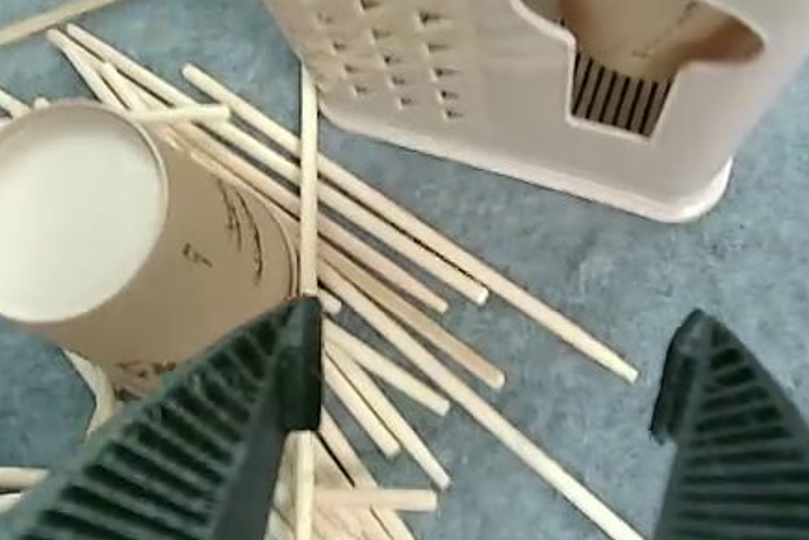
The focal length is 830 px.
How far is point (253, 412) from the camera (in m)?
0.101
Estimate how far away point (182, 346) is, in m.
0.212
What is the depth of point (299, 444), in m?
0.255
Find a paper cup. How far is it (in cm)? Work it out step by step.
Position in the image: (97, 236)
Endpoints: (61, 343), (176, 149)
Span in the image = √((176 - 61)² + (343 - 149)²) = 226 px
Actual span ≈ 5.0 cm
Depth = focal length × actual span / span in the image = 830 × 5.0 / 226 = 18.4 cm
